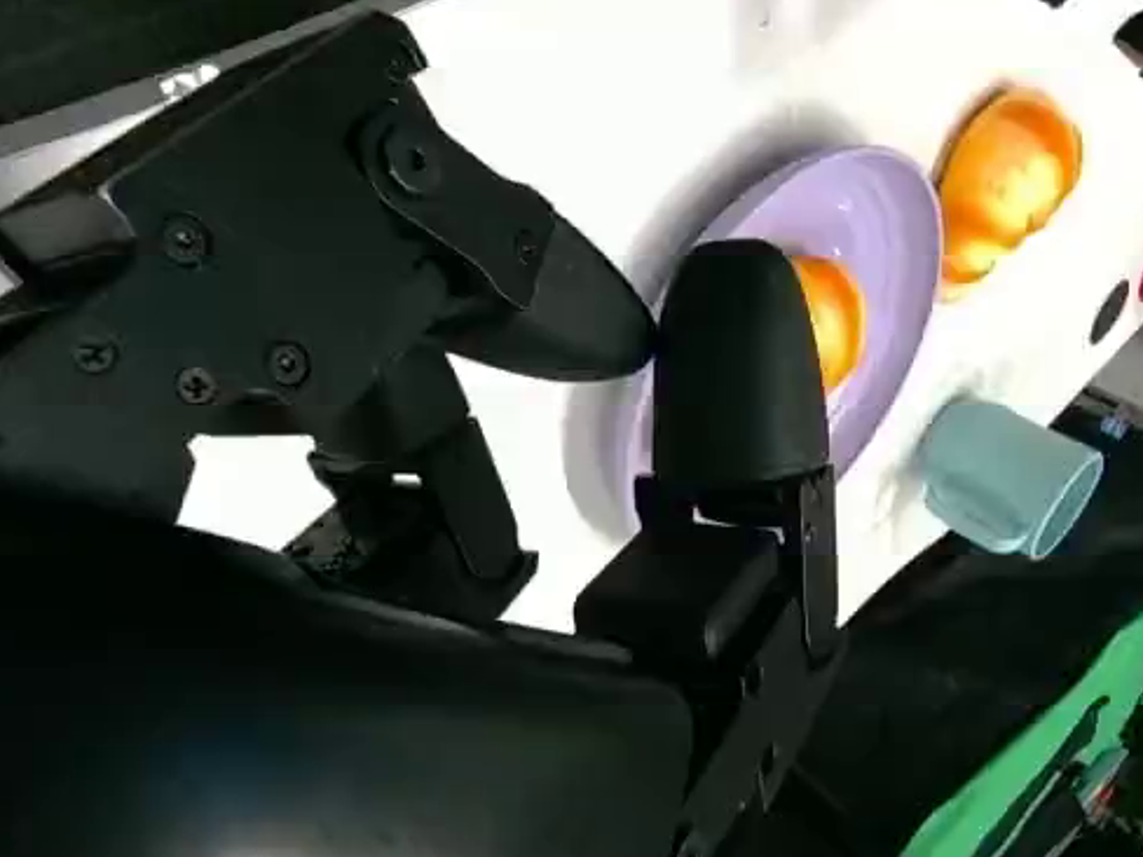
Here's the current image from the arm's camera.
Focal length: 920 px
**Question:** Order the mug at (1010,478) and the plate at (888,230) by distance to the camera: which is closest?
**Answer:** the plate

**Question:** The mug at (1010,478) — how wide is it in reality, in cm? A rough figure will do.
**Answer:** 11 centimeters

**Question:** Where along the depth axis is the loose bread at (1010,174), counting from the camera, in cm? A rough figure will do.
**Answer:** 41 centimeters

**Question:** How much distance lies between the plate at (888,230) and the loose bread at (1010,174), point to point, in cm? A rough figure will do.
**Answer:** 7 centimeters

